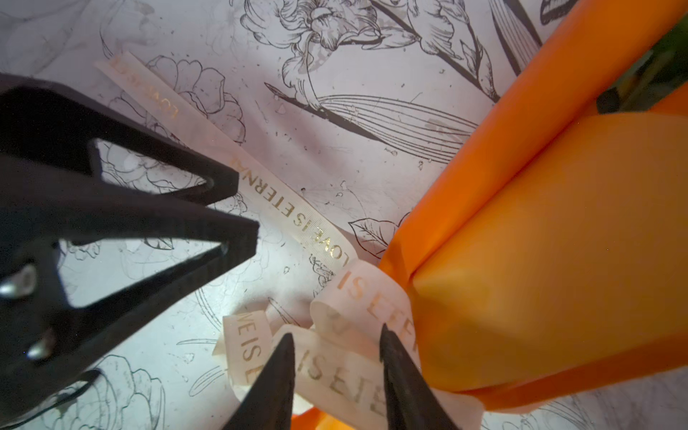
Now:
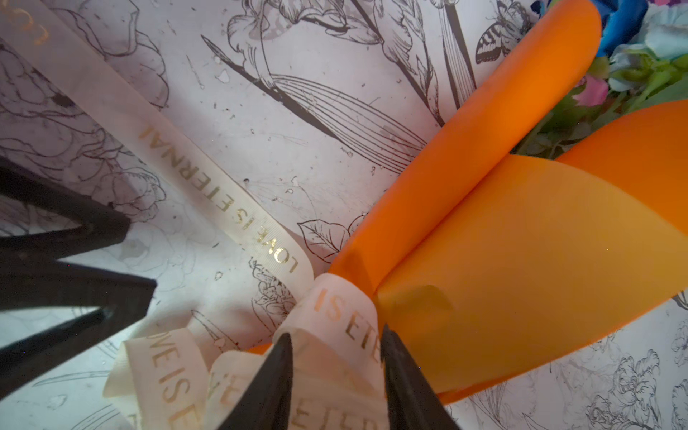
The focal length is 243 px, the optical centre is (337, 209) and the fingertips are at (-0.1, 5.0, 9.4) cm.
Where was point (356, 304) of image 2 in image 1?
[380, 287]
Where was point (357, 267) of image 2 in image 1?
[397, 258]
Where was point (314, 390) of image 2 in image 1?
[349, 362]
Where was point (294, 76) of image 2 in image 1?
[336, 94]
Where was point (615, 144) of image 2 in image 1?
out of view
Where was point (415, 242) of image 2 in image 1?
[453, 229]
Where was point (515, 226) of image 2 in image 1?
[568, 198]
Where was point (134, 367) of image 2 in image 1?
[226, 333]
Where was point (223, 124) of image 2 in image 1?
[283, 146]
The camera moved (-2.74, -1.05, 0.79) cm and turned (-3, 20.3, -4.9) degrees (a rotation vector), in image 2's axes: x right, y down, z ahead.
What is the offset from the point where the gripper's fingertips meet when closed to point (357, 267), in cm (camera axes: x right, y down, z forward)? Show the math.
Match in image 1: (397, 258)
Lens distortion: small
With the camera's turn undone = (397, 258) rotated by (3, -20.3, 4.9) degrees = (306, 245)
Parallax in x = 306 - 357 = -51 px
Pixels from centre = 306 - 337 = -31 px
Depth = (focal length × move right - pixels from centre × move ahead) / parallax = (243 × (-2.74) - (-31) × 0.79) / (-51) = (-665.82 - (-24.49)) / (-51) = -641.33 / (-51) = 12.6 cm
Right of the camera ≈ 1.0 cm
Down from the camera ≈ 2.8 cm
From the fingertips = (right, down, depth) - fingertips = (1.0, 2.8, 12.6) - (-0.1, 5.0, 9.4) = (1.1, -2.2, 3.2) cm
Between the fingers? no
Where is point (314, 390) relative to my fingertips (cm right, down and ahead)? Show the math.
Match in image 1: (349, 362)
Lens distortion: small
With the camera's turn undone = (349, 362) rotated by (3, -20.3, 4.9) degrees = (248, 349)
Parallax in x = 248 - 314 = -66 px
Pixels from centre = 248 - 337 = -89 px
Depth = (focal length × move right - pixels from centre × move ahead) / parallax = (243 × (-2.74) - (-89) × 0.79) / (-66) = (-665.82 - (-70.31)) / (-66) = -595.51 / (-66) = 9.0 cm
Right of the camera ≈ -0.8 cm
Down from the camera ≈ 6.3 cm
From the fingertips = (right, down, depth) - fingertips = (-0.8, 6.3, 9.0) - (-0.1, 5.0, 9.4) = (-0.7, 1.3, -0.4) cm
Between the fingers? yes
